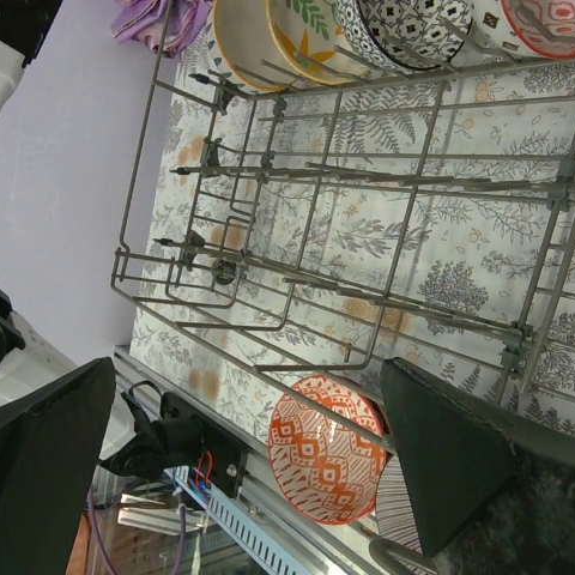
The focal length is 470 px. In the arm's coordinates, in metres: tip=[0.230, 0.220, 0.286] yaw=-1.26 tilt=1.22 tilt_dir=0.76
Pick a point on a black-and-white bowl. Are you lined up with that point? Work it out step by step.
Black-and-white bowl: pixel (377, 24)
Spot straight below the gripper: (560, 353)
Error right in the image ≈ -0.075 m
Error up in the image ≈ 0.253 m
Image right, in the arm's axes = (cos(yaw), sin(yaw)) = (cos(-1.26), sin(-1.26)) = (0.306, -0.952)
Image up, in the arm's axes = (-sin(yaw), cos(yaw)) = (0.952, 0.306)
Move = error right × image right + error up × image up = -0.075 × (0.306, -0.952) + 0.253 × (0.952, 0.306) = (0.218, 0.149) m
Target = tip + move = (0.230, 0.220) + (0.218, 0.149) = (0.448, 0.369) m
Length of the move = √(0.218² + 0.149²) = 0.264 m
Lined up (within 0.02 m)? 0.264 ≥ 0.02, so no
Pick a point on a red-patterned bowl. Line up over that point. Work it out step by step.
Red-patterned bowl: pixel (326, 467)
Spot straight below the gripper: (560, 353)
Error right in the image ≈ -0.185 m
Error up in the image ≈ -0.102 m
Image right, in the arm's axes = (cos(yaw), sin(yaw)) = (cos(-1.26), sin(-1.26)) = (0.306, -0.952)
Image up, in the arm's axes = (-sin(yaw), cos(yaw)) = (0.952, 0.306)
Move = error right × image right + error up × image up = -0.185 × (0.306, -0.952) + (-0.102) × (0.952, 0.306) = (-0.154, 0.145) m
Target = tip + move = (0.230, 0.220) + (-0.154, 0.145) = (0.076, 0.365) m
Length of the move = √((-0.154)² + 0.145²) = 0.212 m
Lined up already (within 0.02 m)? 0.212 ≥ 0.02, so no
